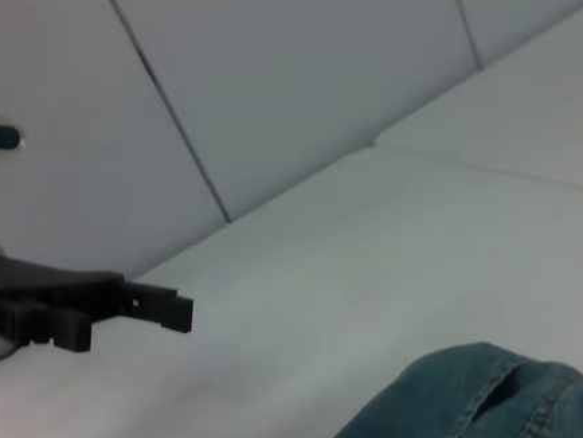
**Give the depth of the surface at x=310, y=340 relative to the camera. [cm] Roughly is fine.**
Around 65 cm

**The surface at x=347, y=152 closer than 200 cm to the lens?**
Yep

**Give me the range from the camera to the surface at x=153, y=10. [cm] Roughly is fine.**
Around 88 cm

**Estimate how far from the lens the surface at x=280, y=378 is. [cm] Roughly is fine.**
Around 62 cm

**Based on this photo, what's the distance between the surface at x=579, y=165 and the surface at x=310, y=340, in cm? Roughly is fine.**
Around 28 cm

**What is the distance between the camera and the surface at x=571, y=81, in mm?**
Around 904 mm

